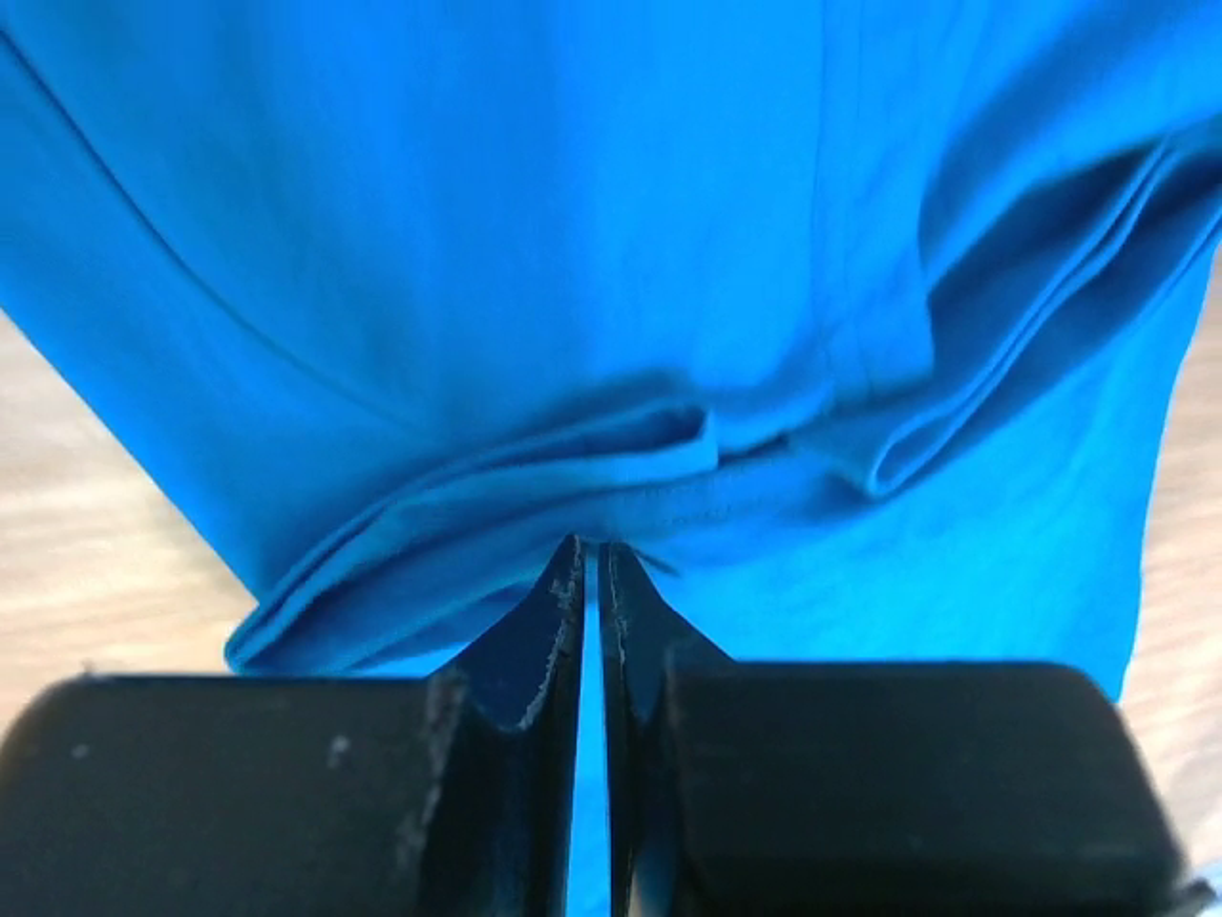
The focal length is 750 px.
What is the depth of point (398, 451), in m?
0.144
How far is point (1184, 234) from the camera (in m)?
0.161
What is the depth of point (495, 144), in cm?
12.0
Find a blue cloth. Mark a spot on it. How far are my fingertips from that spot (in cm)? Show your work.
Where the fingertips would meet: at (595, 554), depth ≈ 14.9 cm
Blue cloth: at (804, 300), depth ≈ 14.8 cm
Forward = object depth - fingertip depth = 14.8 - 14.9 = -0.1 cm
Right of the fingertips ≈ 4.1 cm
Down from the fingertips ≈ -5.0 cm
Total distance = √(forward² + right² + down²) = √((-0.1)² + 4.1² + (-5.0)²) = 6.5 cm
